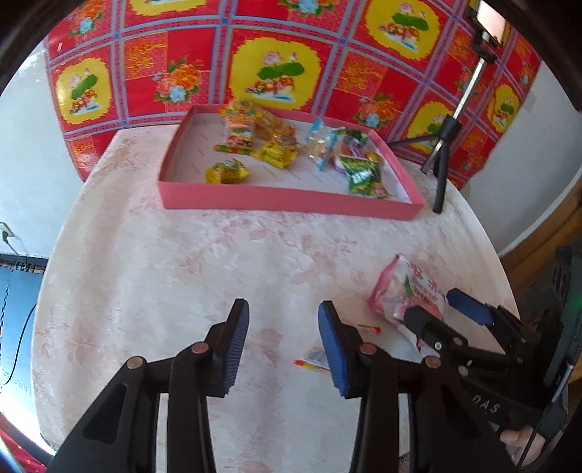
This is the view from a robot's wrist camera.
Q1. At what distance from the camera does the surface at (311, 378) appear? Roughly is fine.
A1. Looks like 14 centimeters.

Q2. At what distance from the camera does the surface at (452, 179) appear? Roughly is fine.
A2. Looks like 41 centimeters.

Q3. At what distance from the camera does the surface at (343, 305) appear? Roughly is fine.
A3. Looks like 17 centimeters.

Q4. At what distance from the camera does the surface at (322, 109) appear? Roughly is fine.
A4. Looks like 28 centimeters.

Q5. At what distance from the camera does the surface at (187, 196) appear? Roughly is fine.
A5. Looks like 17 centimeters.

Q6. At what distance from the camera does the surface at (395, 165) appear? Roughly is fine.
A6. Looks like 27 centimeters.

